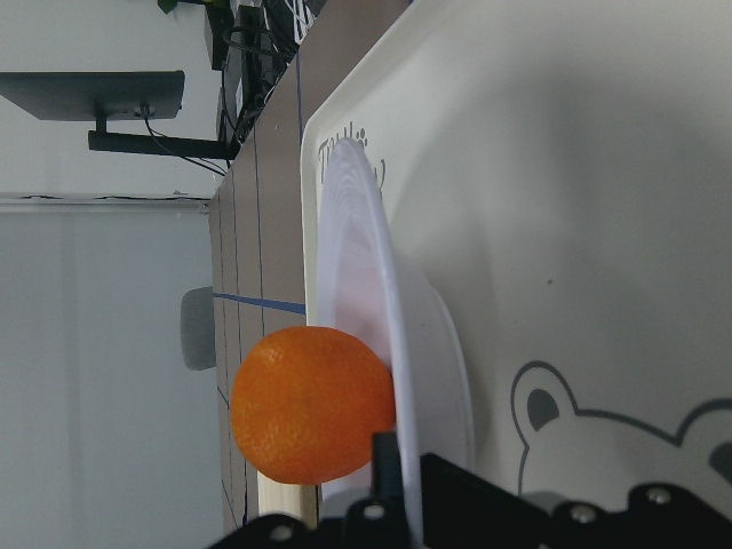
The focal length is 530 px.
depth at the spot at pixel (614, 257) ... 15.5 centimeters.
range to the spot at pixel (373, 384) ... 22.2 centimeters.
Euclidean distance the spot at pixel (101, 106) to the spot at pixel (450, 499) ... 119.0 centimeters.
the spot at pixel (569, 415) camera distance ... 17.4 centimeters.
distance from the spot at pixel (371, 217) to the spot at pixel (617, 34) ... 8.8 centimeters.
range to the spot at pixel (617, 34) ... 15.3 centimeters.
